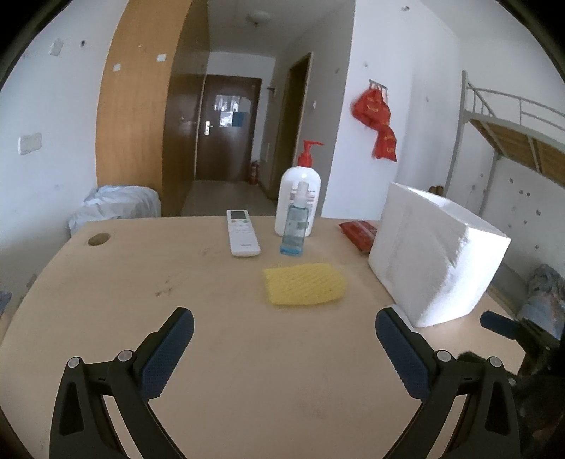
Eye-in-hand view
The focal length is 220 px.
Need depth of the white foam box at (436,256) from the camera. 22.3 centimetres
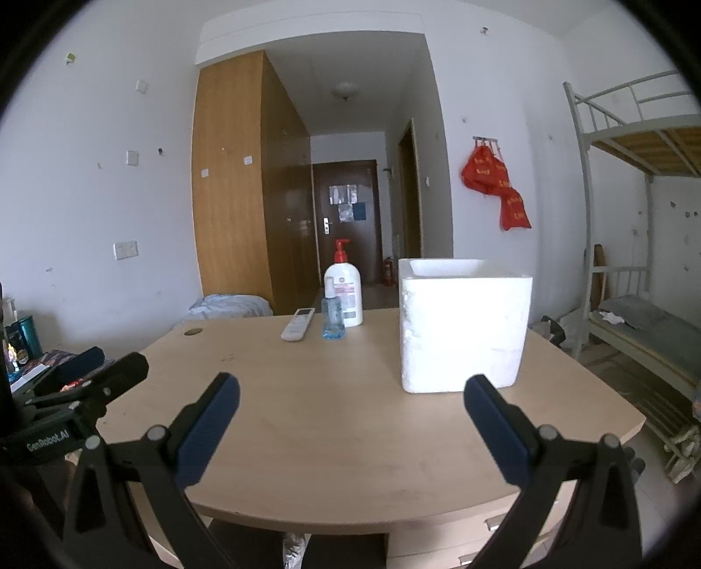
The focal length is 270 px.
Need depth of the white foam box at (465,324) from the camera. 30.7 centimetres
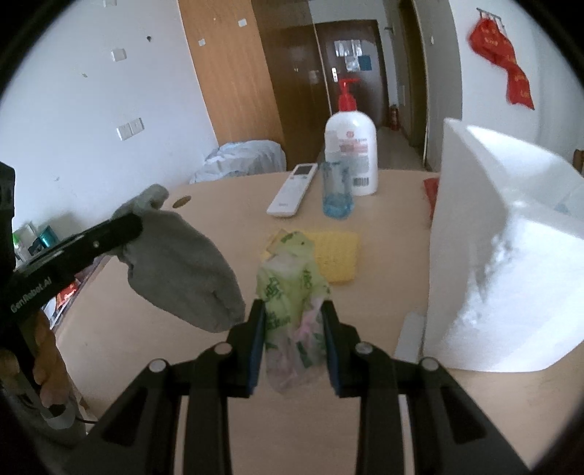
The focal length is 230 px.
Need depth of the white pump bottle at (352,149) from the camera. 30.6 centimetres
